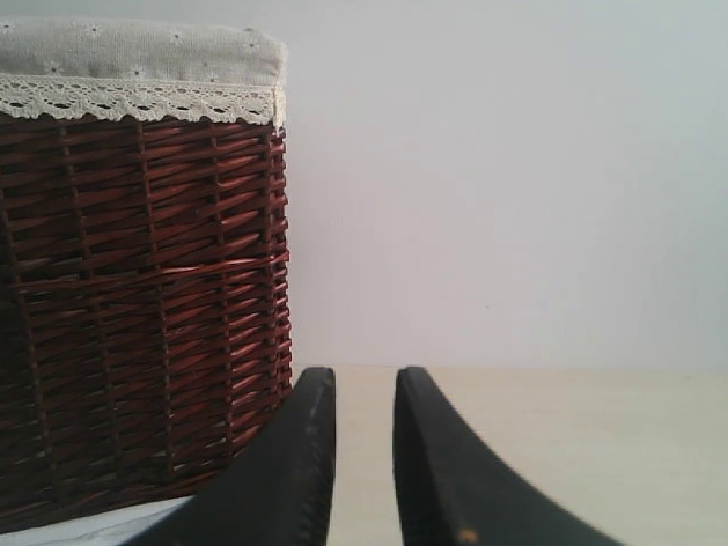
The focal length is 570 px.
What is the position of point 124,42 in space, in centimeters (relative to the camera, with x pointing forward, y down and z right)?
(29.8, -12.2, -12.6)

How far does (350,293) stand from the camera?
0.634 m

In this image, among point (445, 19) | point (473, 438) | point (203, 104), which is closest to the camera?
point (473, 438)

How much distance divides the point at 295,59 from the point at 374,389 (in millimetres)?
349

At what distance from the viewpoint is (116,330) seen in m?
0.346

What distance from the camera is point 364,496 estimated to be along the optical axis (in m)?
0.462

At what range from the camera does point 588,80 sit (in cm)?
53.9

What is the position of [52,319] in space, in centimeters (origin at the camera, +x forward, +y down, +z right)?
(33.1, 2.7, -17.8)

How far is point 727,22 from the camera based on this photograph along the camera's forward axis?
51.5cm

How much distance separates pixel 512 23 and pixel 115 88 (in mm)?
372

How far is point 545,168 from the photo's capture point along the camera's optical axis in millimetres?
573

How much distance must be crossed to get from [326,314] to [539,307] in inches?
9.27

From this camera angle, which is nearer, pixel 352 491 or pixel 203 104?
pixel 203 104

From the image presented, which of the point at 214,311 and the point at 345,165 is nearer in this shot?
the point at 214,311

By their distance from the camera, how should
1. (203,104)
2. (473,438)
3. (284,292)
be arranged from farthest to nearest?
(284,292)
(203,104)
(473,438)

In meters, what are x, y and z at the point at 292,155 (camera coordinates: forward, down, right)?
(0.576, -0.120, -0.073)

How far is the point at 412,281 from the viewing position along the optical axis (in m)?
0.626

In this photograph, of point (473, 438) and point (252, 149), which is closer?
point (473, 438)

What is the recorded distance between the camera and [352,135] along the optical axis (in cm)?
56.7

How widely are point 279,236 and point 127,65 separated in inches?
5.34

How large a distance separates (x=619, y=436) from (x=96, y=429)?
1.435 feet

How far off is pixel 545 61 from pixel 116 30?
1.282ft

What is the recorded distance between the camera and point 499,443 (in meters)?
0.525
